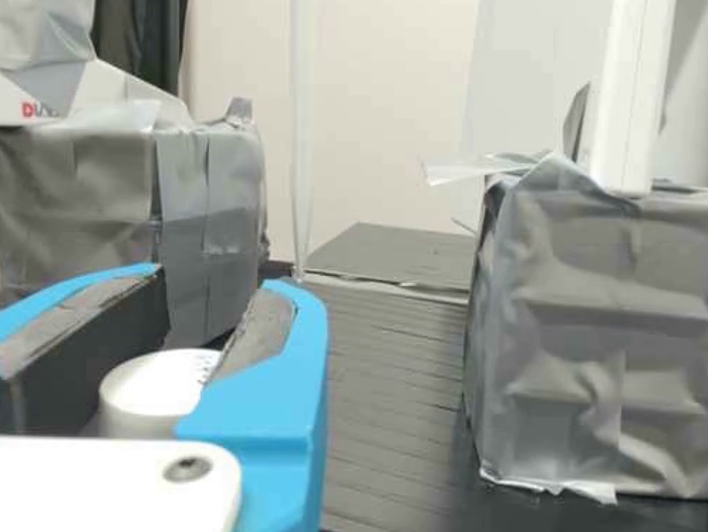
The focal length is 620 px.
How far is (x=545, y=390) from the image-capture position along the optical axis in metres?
0.230

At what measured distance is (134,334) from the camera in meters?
0.126

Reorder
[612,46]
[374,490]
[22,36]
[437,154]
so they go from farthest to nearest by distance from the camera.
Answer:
[437,154] > [22,36] > [374,490] > [612,46]

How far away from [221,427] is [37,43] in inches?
10.93

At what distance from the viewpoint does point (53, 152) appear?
0.950 ft

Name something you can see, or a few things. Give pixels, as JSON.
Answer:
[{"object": "white cap", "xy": [155, 393]}]

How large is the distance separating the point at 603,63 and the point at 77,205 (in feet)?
0.759

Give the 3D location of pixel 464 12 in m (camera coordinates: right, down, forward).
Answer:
(0.193, -0.445, 1.065)

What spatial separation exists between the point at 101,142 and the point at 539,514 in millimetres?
235

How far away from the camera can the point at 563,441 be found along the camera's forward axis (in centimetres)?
23.4

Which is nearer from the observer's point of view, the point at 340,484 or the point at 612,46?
the point at 612,46

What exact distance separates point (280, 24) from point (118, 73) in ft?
2.955

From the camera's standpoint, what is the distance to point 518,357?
8.99 inches

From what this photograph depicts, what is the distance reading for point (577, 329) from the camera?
0.224 meters

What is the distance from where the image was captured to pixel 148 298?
132 mm

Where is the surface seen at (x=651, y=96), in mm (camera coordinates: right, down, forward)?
(101, -58, 204)

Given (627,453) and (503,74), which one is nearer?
(627,453)

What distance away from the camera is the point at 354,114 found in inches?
45.96
